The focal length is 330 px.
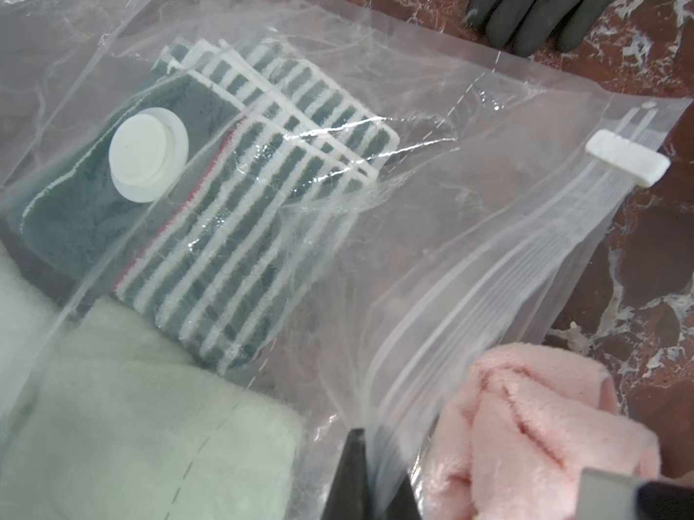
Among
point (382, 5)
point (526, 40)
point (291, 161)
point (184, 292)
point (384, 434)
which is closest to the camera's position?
point (384, 434)

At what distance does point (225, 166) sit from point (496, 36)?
219mm

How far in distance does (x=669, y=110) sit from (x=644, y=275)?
0.424ft

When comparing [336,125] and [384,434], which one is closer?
[384,434]

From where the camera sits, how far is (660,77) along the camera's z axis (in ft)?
0.805

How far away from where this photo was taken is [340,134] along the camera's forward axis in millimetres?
239

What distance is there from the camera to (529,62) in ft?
0.842

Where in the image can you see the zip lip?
[489,282]

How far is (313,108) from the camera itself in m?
0.243

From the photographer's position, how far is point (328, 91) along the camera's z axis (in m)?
0.253

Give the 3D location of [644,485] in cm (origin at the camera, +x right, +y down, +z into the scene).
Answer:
(6.5, 4.6, 6.6)

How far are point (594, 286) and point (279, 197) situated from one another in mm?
232

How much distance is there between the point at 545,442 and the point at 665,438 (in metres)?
0.173

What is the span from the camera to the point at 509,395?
14.9 centimetres

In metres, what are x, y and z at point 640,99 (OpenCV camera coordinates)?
(0.237, -0.122, 0.245)

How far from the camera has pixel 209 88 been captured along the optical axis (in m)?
0.230

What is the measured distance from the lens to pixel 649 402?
0.215 meters

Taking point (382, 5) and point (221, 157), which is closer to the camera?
point (221, 157)
